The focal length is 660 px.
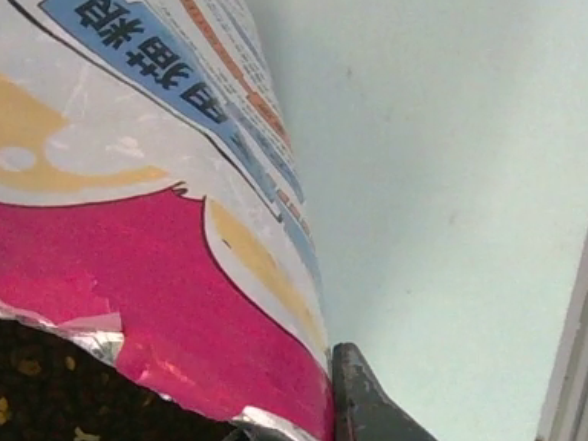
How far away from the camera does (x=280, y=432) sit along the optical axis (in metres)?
0.087

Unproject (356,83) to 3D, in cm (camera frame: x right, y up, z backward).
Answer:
(4.0, 8.5, -42.0)

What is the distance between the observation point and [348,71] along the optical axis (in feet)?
1.373

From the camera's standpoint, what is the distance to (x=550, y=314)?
46.7 cm

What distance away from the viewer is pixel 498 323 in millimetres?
460

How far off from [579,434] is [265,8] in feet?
1.296

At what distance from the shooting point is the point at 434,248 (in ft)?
1.456

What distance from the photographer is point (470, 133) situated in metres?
0.438

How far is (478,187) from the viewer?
0.444m

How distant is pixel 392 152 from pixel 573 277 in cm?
16.8

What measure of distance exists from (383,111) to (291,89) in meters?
0.061

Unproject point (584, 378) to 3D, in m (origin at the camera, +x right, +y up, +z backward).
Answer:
(0.228, -0.124, -0.495)

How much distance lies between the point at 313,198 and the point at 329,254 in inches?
1.53

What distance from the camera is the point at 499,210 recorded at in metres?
0.449

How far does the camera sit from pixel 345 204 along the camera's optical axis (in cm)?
42.9

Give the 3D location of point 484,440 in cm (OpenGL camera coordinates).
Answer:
(14.2, -16.3, -47.1)
